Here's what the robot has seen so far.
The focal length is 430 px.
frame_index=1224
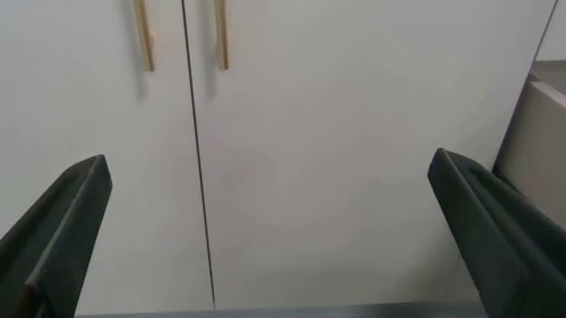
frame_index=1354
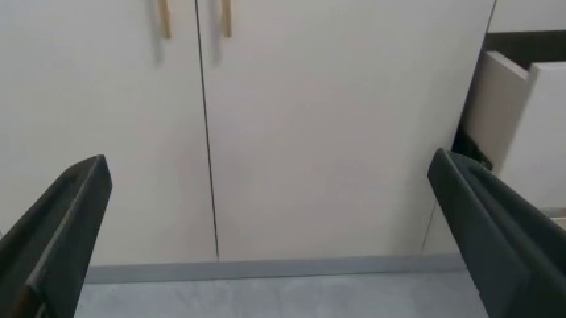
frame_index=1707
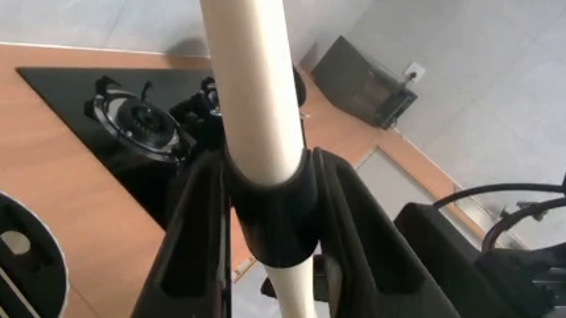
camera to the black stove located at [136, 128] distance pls 28.6 inches
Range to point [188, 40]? 43.9 inches
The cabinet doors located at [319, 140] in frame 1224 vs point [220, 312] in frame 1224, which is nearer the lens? the cabinet doors located at [319, 140] in frame 1224
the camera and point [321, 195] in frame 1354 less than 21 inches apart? no
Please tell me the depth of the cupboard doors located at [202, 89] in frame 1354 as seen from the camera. 25.2 inches
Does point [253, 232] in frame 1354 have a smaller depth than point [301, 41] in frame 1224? no
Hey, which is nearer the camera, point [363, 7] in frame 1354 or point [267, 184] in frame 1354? point [363, 7] in frame 1354
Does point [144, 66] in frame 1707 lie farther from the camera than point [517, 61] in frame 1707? no
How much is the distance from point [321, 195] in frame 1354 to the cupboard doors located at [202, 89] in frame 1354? 11.6 inches
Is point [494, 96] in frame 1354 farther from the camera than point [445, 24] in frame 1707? no
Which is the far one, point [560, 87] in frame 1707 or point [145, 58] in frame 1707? point [560, 87] in frame 1707
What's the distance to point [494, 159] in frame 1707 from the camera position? 67.3 inches
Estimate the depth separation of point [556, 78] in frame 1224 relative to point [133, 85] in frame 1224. 3.4 inches
